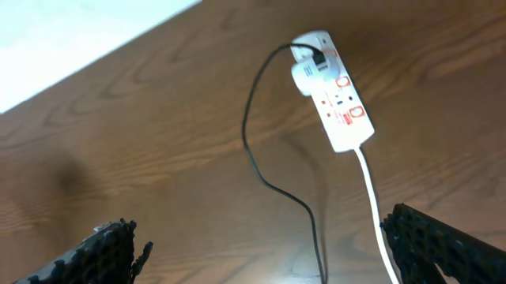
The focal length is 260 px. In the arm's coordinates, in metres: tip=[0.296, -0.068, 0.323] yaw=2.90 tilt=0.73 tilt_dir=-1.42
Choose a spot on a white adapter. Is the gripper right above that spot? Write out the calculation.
White adapter: at (324, 83)
Spot straight below the gripper: (319, 210)
Error right in the image ≈ 0.021 m
Error up in the image ≈ 0.185 m
Image right, in the arm's axes = (cos(yaw), sin(yaw)) = (cos(2.90), sin(2.90)) = (-0.971, 0.239)
Image up, in the arm's axes = (-sin(yaw), cos(yaw)) = (-0.239, -0.971)
Move = error right * image right + error up * image up = 0.021 * (-0.971, 0.239) + 0.185 * (-0.239, -0.971) = (-0.065, -0.175) m
New position = tip + move = (0.296, -0.068) + (-0.065, -0.175) = (0.231, -0.243) m
Length of the move = sqrt((-0.065)^2 + (-0.175)^2) = 0.187 m
Lined up (within 0.02 m)? 0.187 >= 0.02, so no
